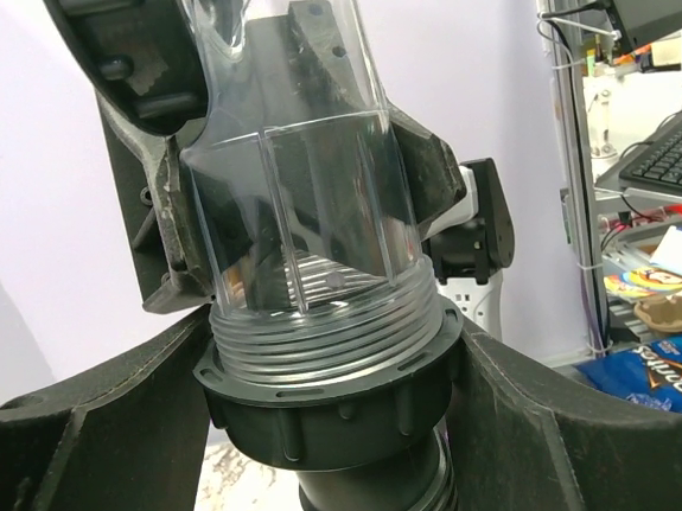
Give me the range from the camera to the grey collar nut located at (268,417).
A) 0.094 metres
B) 0.061 metres

A

Give me the range from the camera to the point at (212,287).
A) 0.105 metres
B) 0.071 metres

A

Give me the range from the camera to the point at (655,504).
A) 0.049 metres
B) 0.211 metres
C) 0.080 metres
D) 0.130 metres

A

Give me the range from the camera to the point at (333,396).
A) 0.185 metres
B) 0.090 metres
C) 0.380 metres

B

Give me the range from the camera to the point at (197,128).
A) 0.102 metres
B) 0.055 metres
C) 0.029 metres

A

Give me the range from the camera to the point at (210,23).
A) 0.045 metres
B) 0.022 metres
C) 0.092 metres

C

Nearer to camera: the point at (184,96), or the point at (582,362)?
A) the point at (184,96)
B) the point at (582,362)

A

How far is it from the point at (333,396) over to the grey collar nut located at (268,417) (metres)?

0.015 metres

